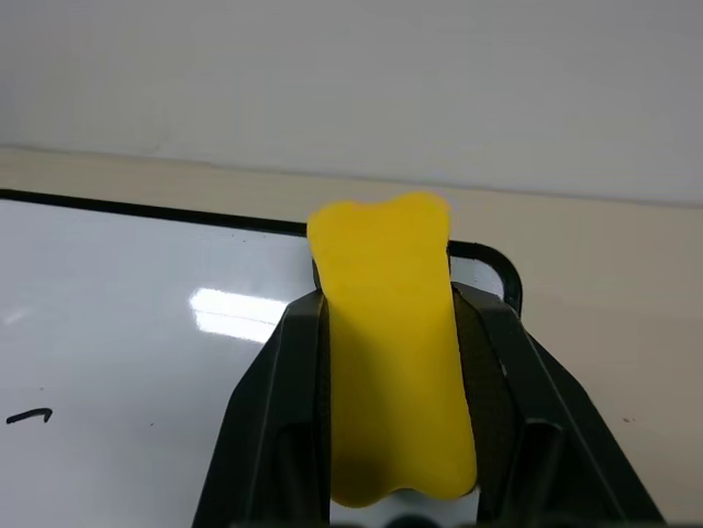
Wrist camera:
Operator: Is a yellow eraser in the frame?
Robot: Yes
